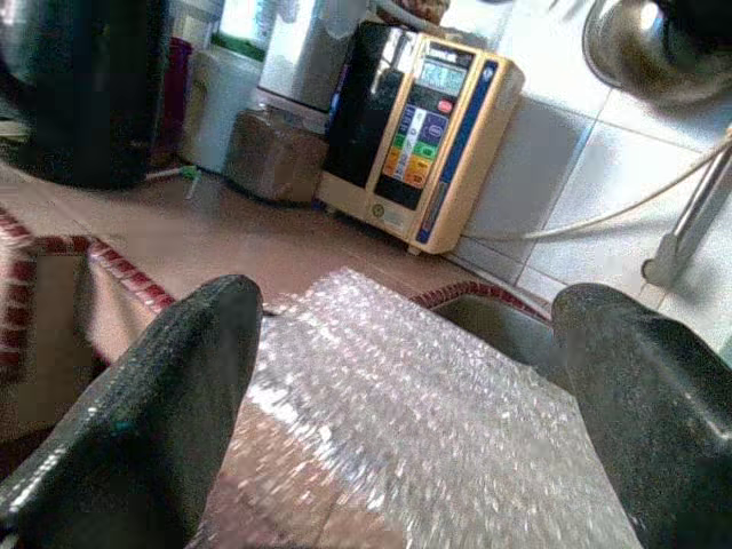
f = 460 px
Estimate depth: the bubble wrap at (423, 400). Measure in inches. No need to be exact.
approximately 11 inches
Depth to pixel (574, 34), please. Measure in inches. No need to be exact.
approximately 27 inches
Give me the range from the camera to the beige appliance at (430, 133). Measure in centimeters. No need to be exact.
approximately 62 centimeters
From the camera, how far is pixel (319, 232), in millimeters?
approximately 626 millimeters
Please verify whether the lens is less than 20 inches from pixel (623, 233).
no
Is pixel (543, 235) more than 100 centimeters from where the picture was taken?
no
